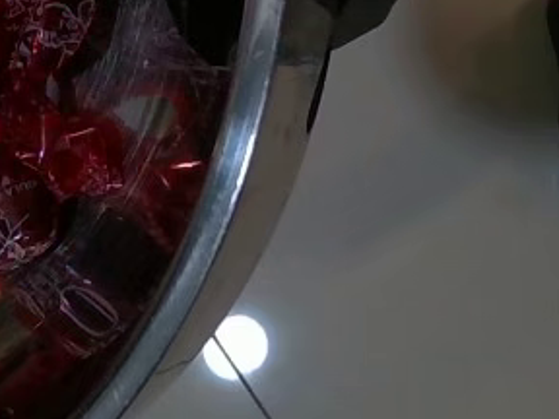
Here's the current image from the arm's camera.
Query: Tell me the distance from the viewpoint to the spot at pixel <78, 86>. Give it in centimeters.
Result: Looks like 12.7 cm.
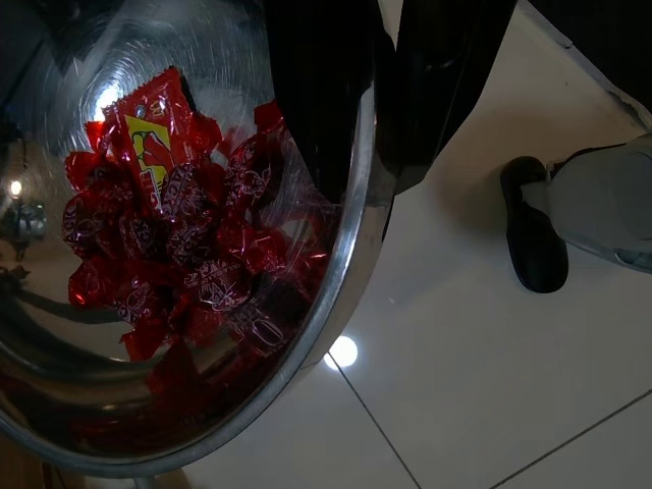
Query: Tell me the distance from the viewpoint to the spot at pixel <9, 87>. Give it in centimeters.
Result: Looks like 16.7 cm.
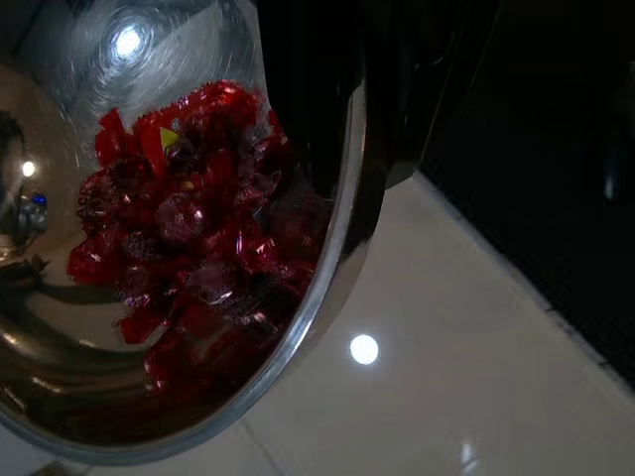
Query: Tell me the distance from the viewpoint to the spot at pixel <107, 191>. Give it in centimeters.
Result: Looks like 14.4 cm.
